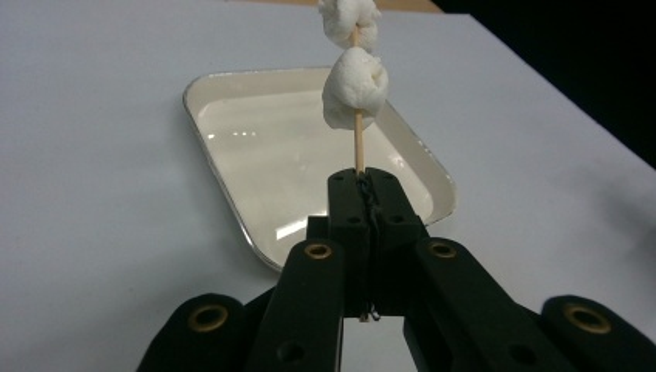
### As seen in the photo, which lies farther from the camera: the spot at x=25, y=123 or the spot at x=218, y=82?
Comparing the spot at x=218, y=82 and the spot at x=25, y=123, the more distant object is the spot at x=218, y=82.

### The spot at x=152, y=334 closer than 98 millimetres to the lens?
No

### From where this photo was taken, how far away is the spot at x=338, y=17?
The camera sees the spot at x=338, y=17 at a depth of 110 millimetres.

